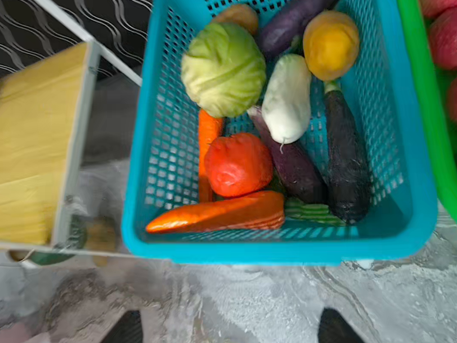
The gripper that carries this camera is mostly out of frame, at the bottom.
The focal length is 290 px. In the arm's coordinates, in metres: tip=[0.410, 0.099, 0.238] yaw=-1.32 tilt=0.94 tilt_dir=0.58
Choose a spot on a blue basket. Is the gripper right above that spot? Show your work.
Blue basket: at (277, 254)
Going straight down, the gripper lands at: (320, 301)
Gap right in the image ≈ -0.013 m
Gap up in the image ≈ 0.033 m
Image right, in the arm's axes = (cos(yaw), sin(yaw)) = (cos(-1.32), sin(-1.32)) = (0.248, -0.969)
Image up, in the arm's axes = (-sin(yaw), cos(yaw)) = (0.969, 0.248)
Move = gap right × image right + gap up × image up = -0.013 × (0.248, -0.969) + 0.033 × (0.969, 0.248) = (0.029, 0.021) m
Target = tip + move = (0.410, 0.099) + (0.029, 0.021) = (0.439, 0.120) m
Distance to move = √(0.029² + 0.021²) = 0.036 m
Lined up (within 0.02 m)? 0.036 ≥ 0.02, so no
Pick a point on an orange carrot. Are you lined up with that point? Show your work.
Orange carrot: at (219, 213)
Going straight down, the gripper lands at: (320, 301)
Gap right in the image ≈ -0.077 m
Gap up in the image ≈ 0.077 m
Image right, in the arm's axes = (cos(yaw), sin(yaw)) = (cos(-1.32), sin(-1.32)) = (0.248, -0.969)
Image up, in the arm's axes = (-sin(yaw), cos(yaw)) = (0.969, 0.248)
Move = gap right × image right + gap up × image up = -0.077 × (0.248, -0.969) + 0.077 × (0.969, 0.248) = (0.056, 0.094) m
Target = tip + move = (0.410, 0.099) + (0.056, 0.094) = (0.466, 0.193) m
Distance to move = √(0.056² + 0.094²) = 0.109 m
Lined up (within 0.02 m)? 0.109 ≥ 0.02, so no
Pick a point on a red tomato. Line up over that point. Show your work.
Red tomato: at (236, 163)
Going straight down, the gripper lands at: (320, 301)
Gap right in the image ≈ -0.056 m
Gap up in the image ≈ 0.120 m
Image right, in the arm's axes = (cos(yaw), sin(yaw)) = (cos(-1.32), sin(-1.32)) = (0.248, -0.969)
Image up, in the arm's axes = (-sin(yaw), cos(yaw)) = (0.969, 0.248)
Move = gap right × image right + gap up × image up = -0.056 × (0.248, -0.969) + 0.120 × (0.969, 0.248) = (0.102, 0.084) m
Target = tip + move = (0.410, 0.099) + (0.102, 0.084) = (0.512, 0.183) m
Distance to move = √(0.102² + 0.084²) = 0.132 m
Lined up before the move (within 0.02 m)? 0.132 ≥ 0.02, so no
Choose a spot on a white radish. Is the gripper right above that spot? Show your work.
White radish: at (286, 99)
Going straight down, the gripper lands at: (320, 301)
Gap right in the image ≈ 0.000 m
Gap up in the image ≈ 0.173 m
Image right, in the arm's axes = (cos(yaw), sin(yaw)) = (cos(-1.32), sin(-1.32)) = (0.248, -0.969)
Image up, in the arm's axes = (-sin(yaw), cos(yaw)) = (0.969, 0.248)
Move = gap right × image right + gap up × image up = 0.000 × (0.248, -0.969) + 0.173 × (0.969, 0.248) = (0.168, 0.043) m
Target = tip + move = (0.410, 0.099) + (0.168, 0.043) = (0.578, 0.142) m
Distance to move = √(0.168² + 0.043²) = 0.173 m
Lined up (within 0.02 m)? 0.173 ≥ 0.02, so no
